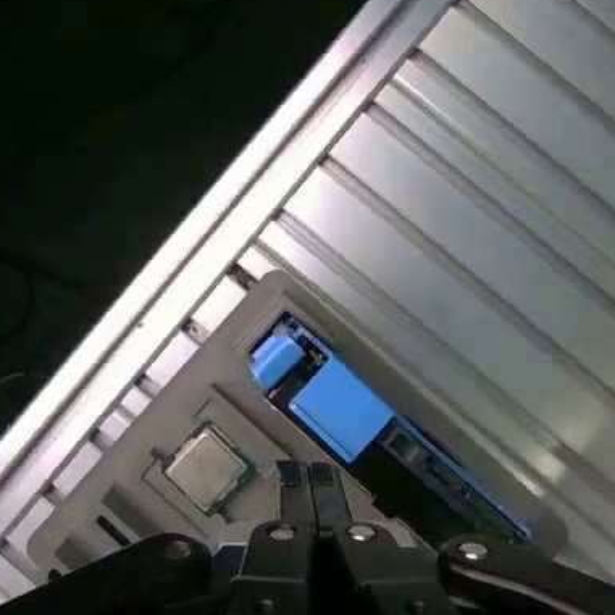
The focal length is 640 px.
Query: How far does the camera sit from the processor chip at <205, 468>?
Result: 33.2 cm, roughly.
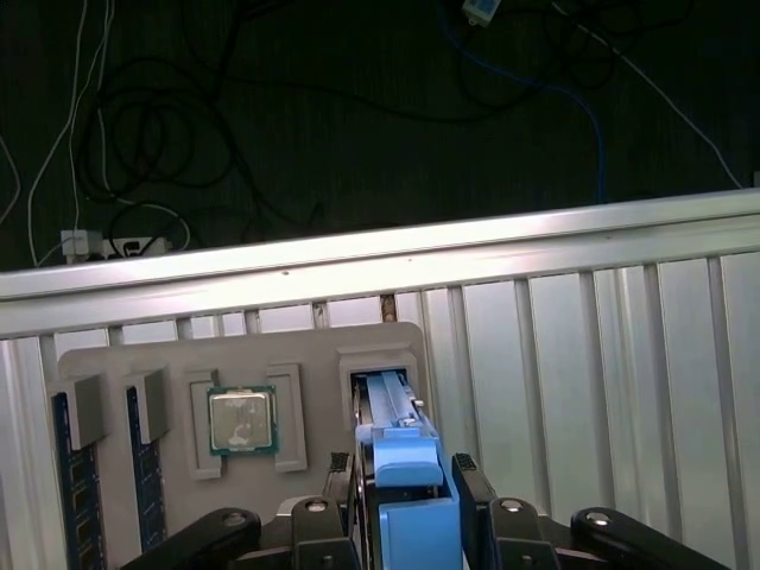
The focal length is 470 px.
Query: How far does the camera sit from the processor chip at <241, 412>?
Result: 25.4 cm, roughly.
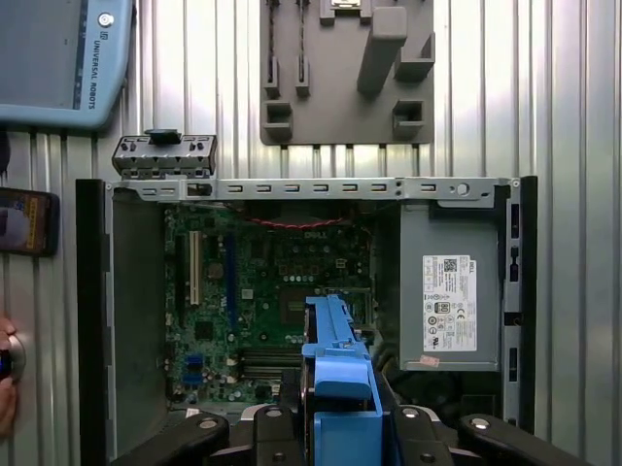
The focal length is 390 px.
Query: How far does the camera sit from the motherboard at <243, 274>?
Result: 45.7 cm, roughly.
